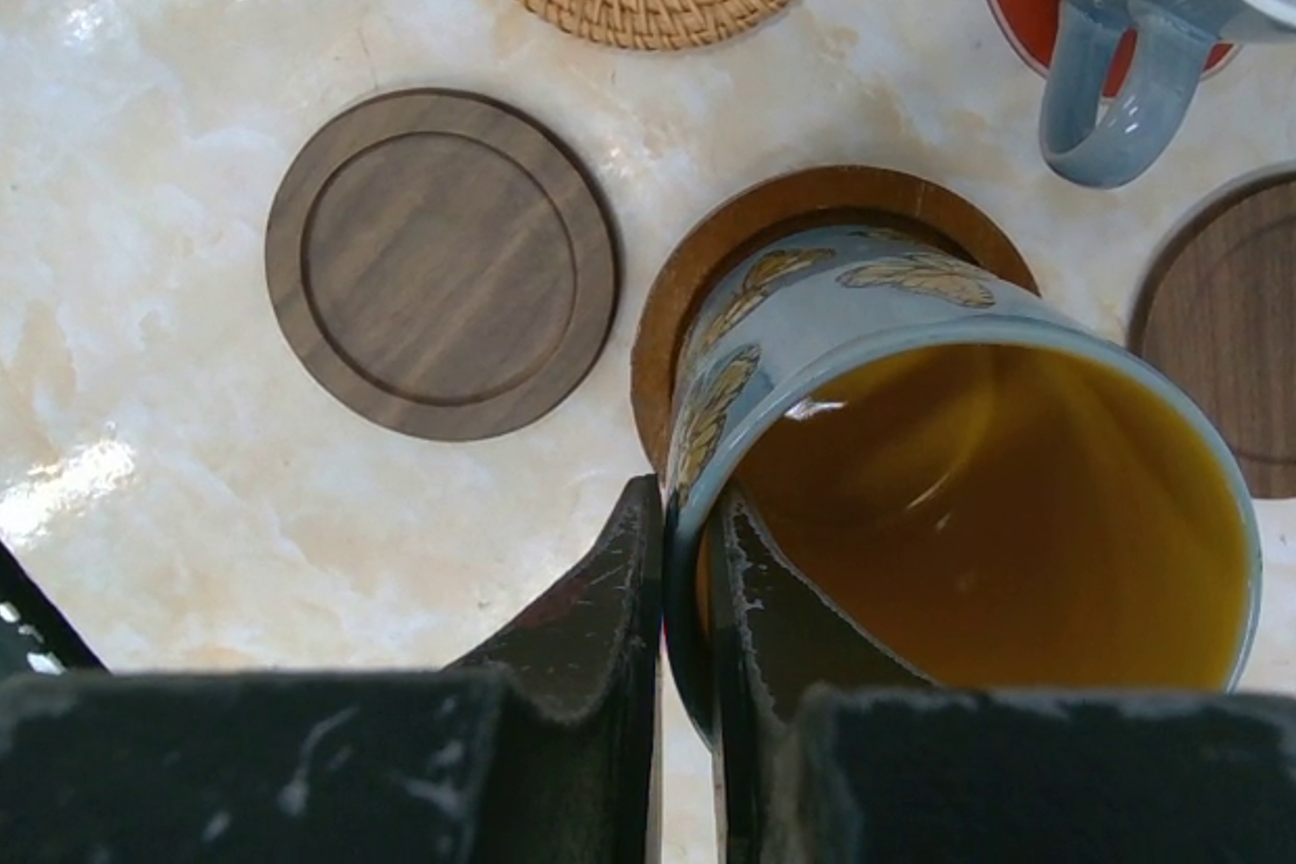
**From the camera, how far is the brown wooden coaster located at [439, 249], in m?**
about 0.228 metres

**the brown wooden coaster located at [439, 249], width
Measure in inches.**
about 3.5 inches

